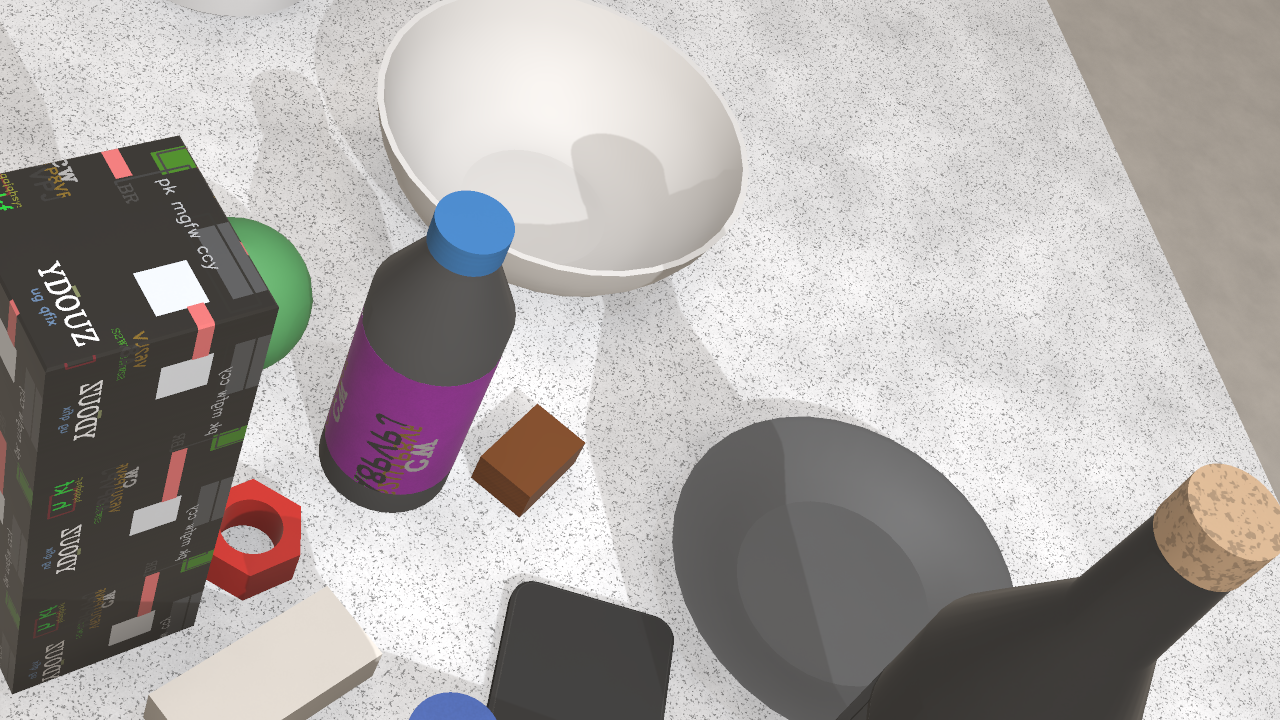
Query: The plate at 821,557 — depth (millimetres)? Answer in a sentence.
Result: The camera is separated from the plate at 821,557 by 783 mm.
Query: I'd like to know the distance between the surface at 512,601 and the plate at 821,557. I need it in millimetres. Answer in a sentence.
Result: The distance of the surface at 512,601 from the plate at 821,557 is about 152 mm.
Query: Measured from the camera, is the surface at 512,601 farther than the bowl at 564,138?
Result: no
Query: distance camera the nut at 271,521
I need it in millimetres. Answer in a sentence.
Result: Measured from the camera, the nut at 271,521 is 695 mm away.
